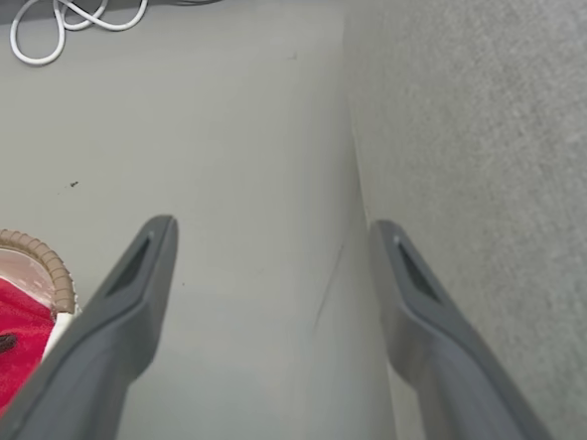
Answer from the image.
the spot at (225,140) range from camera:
54.2 cm
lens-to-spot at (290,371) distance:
40.5 cm
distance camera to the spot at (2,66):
63.0 cm
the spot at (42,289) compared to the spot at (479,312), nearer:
the spot at (479,312)
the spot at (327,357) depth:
40.9 cm
